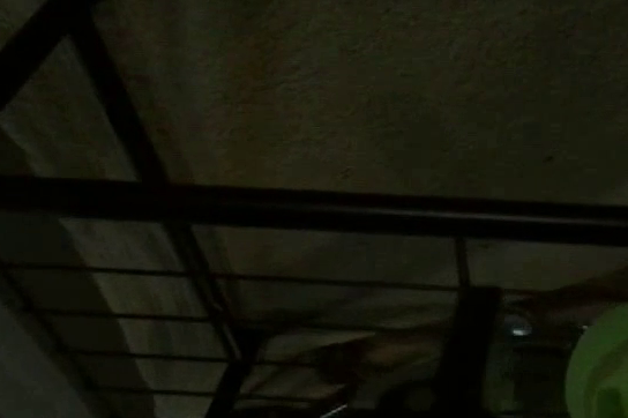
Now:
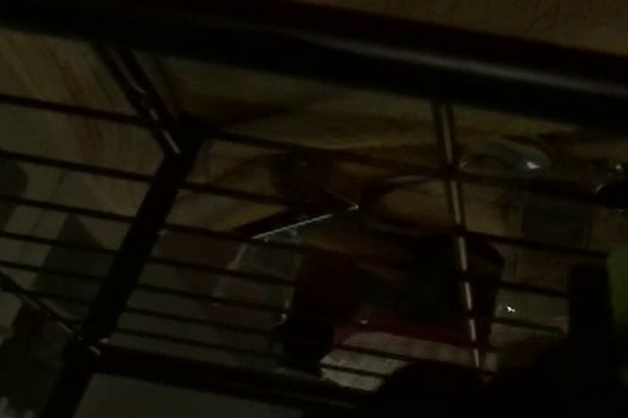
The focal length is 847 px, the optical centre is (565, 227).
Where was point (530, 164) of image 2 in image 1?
[517, 332]
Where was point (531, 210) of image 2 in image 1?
[521, 376]
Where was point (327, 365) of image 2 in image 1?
out of view
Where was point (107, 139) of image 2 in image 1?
[178, 358]
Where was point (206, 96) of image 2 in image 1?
[265, 308]
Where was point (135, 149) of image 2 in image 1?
[201, 363]
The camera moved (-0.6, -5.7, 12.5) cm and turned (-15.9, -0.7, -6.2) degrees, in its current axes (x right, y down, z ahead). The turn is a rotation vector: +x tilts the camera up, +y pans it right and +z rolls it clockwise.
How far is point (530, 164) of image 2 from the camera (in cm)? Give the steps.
Same point in image 1: (517, 332)
Lens distortion: small
Without the rotation = (517, 332) rotated by (15.9, 0.7, 6.2) degrees = (529, 91)
Parallax in y = 91 - 164 = -73 px
Pixels from centre = 91 - 227 = -136 px
Depth = (focal length · move down - pixels from centre · move ahead) / parallax = (847 · (-5.7) - (-136) · 12.5) / (-73) = (-4827.9 - (-1700)) / (-73) = -3127.9 / (-73) = 42.8 cm
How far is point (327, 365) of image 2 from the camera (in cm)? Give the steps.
Same point in image 1: out of view, so can't triangulate
Depth by eye ≈ 61.7 cm
